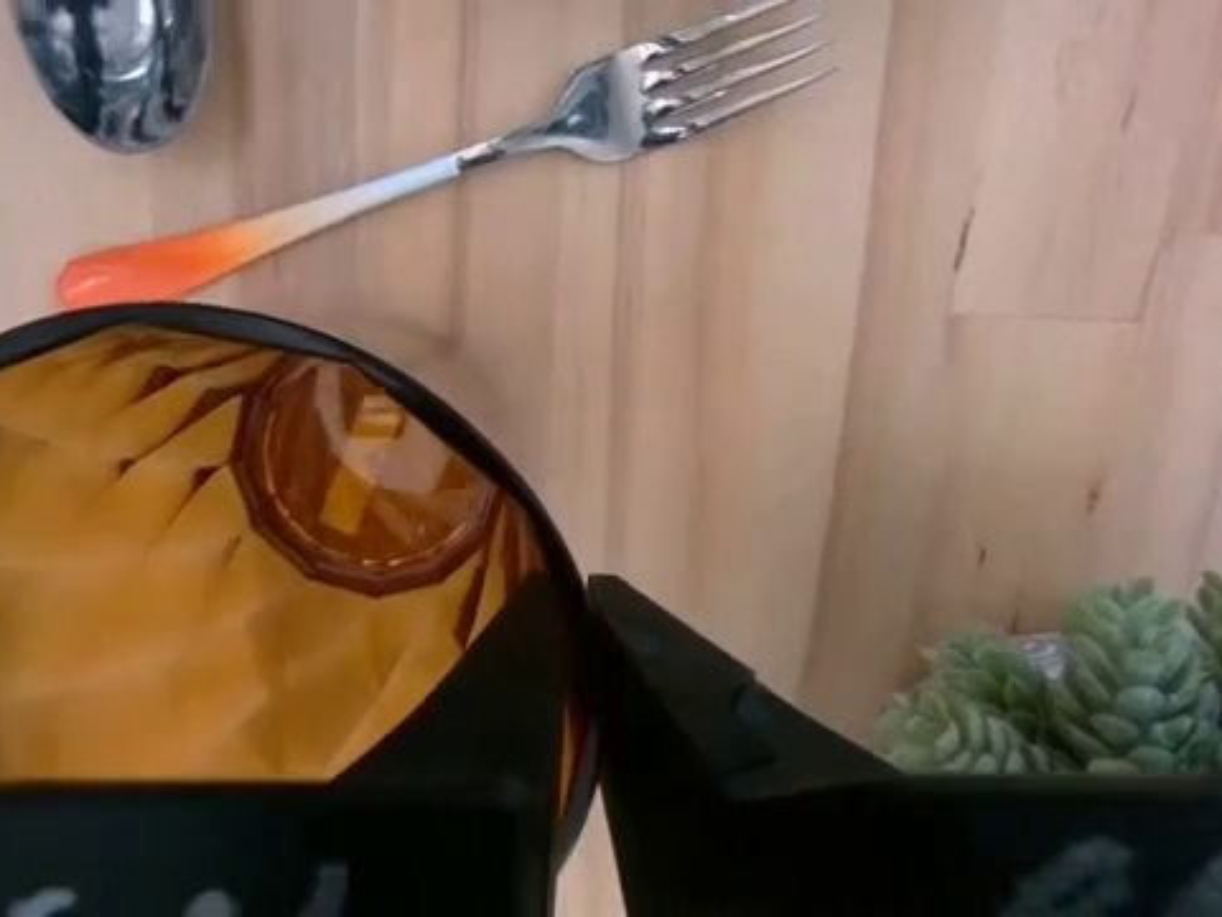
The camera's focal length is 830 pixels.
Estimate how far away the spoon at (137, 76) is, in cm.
15.1
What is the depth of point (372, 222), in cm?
18.7
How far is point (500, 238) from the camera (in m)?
0.188
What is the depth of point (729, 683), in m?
0.075
